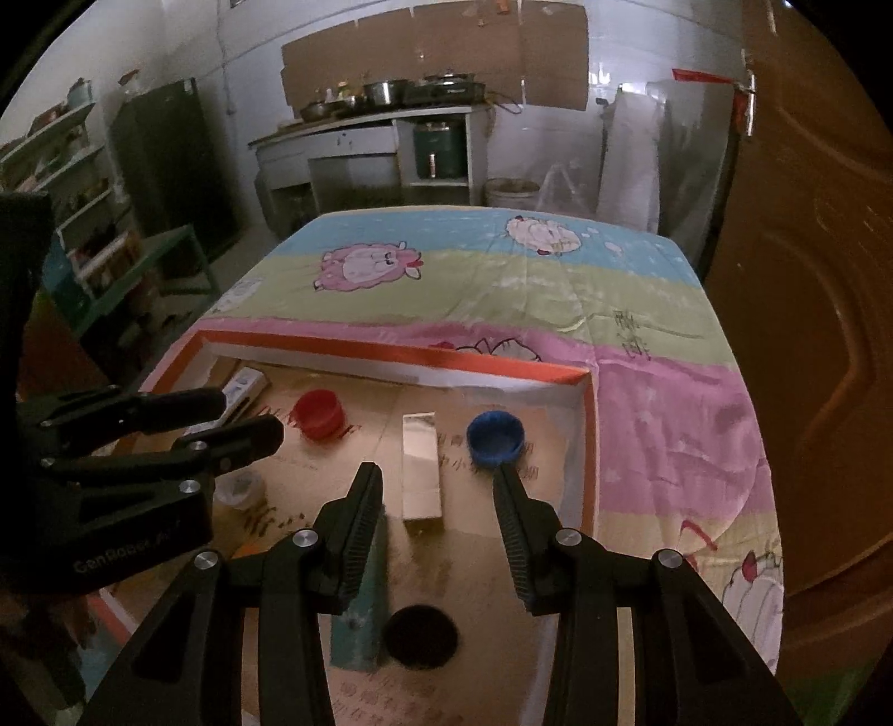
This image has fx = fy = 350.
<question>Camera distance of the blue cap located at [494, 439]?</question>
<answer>18cm</answer>
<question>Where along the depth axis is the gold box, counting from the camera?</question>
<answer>16cm</answer>
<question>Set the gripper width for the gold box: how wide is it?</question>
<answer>2cm</answer>
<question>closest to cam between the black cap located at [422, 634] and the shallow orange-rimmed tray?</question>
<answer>The black cap</answer>
